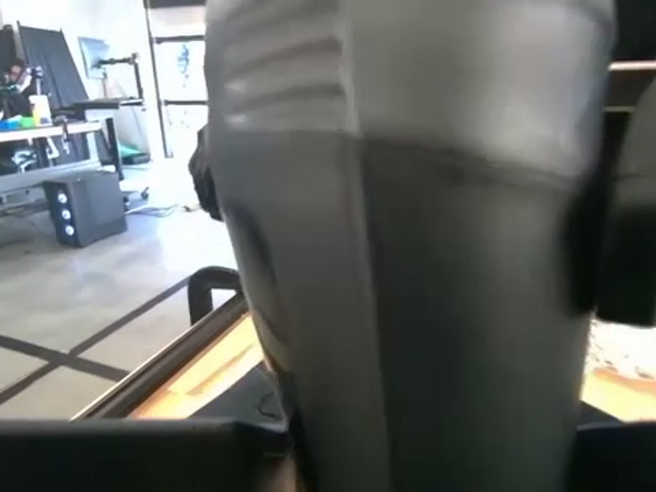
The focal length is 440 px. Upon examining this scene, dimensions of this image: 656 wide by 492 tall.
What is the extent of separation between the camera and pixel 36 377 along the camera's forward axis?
186.3 cm

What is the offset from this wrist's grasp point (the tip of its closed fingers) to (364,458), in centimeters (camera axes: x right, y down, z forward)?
(-0.8, 0.7, -5.4)

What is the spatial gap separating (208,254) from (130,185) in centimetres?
172.6

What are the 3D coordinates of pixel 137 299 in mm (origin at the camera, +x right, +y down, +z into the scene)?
(-1085, 308, 2531)

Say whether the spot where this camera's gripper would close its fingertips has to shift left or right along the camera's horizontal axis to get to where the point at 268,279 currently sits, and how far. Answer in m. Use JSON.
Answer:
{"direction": "left", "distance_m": 0.019}

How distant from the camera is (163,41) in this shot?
471.2 centimetres

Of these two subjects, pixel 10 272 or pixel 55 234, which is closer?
pixel 10 272

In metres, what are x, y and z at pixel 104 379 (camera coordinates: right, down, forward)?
(-0.932, 0.557, 1.848)

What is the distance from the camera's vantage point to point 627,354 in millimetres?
445

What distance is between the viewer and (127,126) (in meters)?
4.65

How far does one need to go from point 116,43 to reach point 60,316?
10.508 ft

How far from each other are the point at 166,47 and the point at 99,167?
6.058ft

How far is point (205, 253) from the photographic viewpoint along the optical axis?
10.431 feet

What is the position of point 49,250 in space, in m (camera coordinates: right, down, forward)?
(-2.068, 0.036, 3.306)

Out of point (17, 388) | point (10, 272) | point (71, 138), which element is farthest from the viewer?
point (71, 138)

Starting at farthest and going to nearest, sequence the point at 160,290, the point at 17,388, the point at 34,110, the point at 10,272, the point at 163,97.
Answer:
the point at 163,97, the point at 34,110, the point at 10,272, the point at 160,290, the point at 17,388

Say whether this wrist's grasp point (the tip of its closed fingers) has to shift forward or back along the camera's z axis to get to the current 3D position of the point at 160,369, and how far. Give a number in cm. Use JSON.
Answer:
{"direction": "forward", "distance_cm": 34.0}

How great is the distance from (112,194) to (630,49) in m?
3.92

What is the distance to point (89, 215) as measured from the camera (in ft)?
11.16

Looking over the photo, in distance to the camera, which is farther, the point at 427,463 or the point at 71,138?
the point at 71,138

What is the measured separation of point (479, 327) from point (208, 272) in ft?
1.93

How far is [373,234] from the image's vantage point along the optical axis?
0.05 metres

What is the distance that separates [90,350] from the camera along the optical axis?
205.5 cm

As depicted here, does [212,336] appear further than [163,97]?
No

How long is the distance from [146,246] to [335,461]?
11.732ft

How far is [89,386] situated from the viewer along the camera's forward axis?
180.0cm

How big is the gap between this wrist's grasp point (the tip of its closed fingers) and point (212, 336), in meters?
0.44
